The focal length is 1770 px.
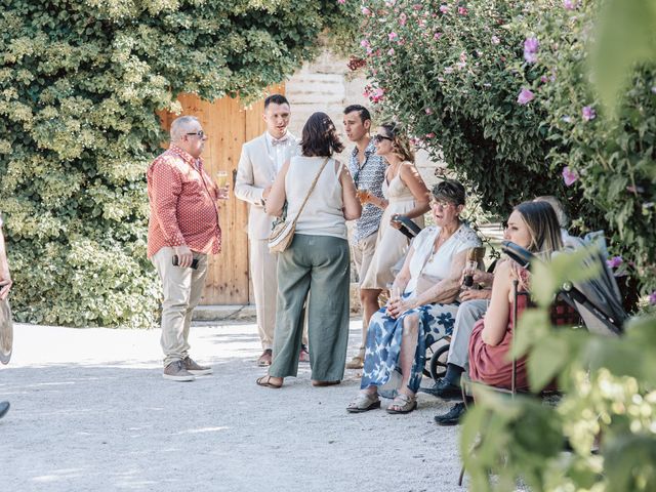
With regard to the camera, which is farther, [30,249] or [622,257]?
[30,249]

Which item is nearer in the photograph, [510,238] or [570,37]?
[570,37]

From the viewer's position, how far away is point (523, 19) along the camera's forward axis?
28.7ft

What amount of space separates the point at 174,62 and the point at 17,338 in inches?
158

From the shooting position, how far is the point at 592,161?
21.2 ft

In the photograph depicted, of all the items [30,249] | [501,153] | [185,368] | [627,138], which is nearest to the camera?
[627,138]

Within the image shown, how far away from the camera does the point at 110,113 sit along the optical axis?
19.6 metres

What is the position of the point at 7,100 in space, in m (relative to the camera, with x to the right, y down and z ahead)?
(-3.48, -1.58, 19.28)

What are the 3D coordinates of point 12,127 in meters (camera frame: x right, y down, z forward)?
(-3.51, -1.32, 19.73)

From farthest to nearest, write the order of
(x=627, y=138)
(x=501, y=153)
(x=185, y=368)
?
(x=185, y=368) > (x=501, y=153) > (x=627, y=138)

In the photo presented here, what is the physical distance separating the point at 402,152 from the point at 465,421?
1120 centimetres

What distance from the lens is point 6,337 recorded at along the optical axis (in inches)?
426

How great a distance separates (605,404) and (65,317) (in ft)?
53.7

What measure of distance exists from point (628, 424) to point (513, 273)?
566 centimetres

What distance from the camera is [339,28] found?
2065 cm

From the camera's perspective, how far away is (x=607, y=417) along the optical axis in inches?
151

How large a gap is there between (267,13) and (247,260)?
292 centimetres

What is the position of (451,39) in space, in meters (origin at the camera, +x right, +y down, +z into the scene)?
(0.77, -1.29, 11.05)

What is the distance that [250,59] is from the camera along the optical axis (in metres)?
20.1

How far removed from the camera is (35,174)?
1970 centimetres

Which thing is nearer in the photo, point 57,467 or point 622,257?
point 622,257

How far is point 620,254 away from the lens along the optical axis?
23.2 ft

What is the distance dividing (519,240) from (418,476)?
4.02 ft
